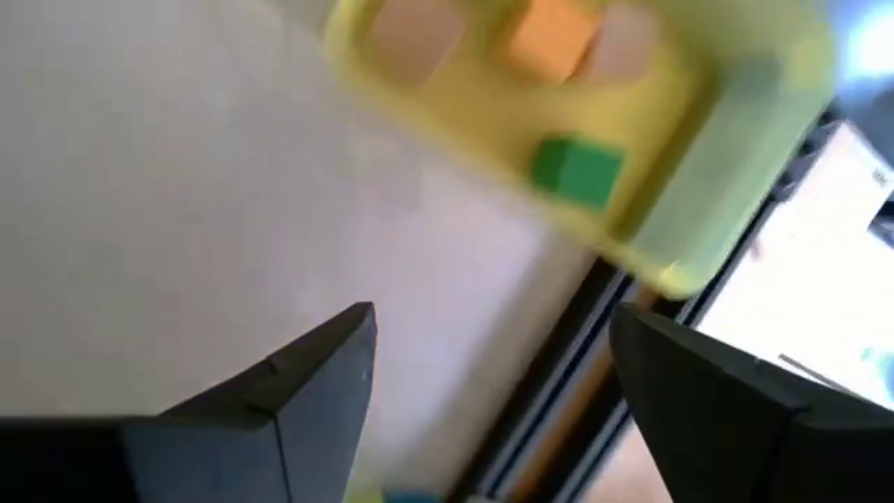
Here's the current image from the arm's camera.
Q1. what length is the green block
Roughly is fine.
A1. 4cm.

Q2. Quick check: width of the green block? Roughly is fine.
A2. 3cm.

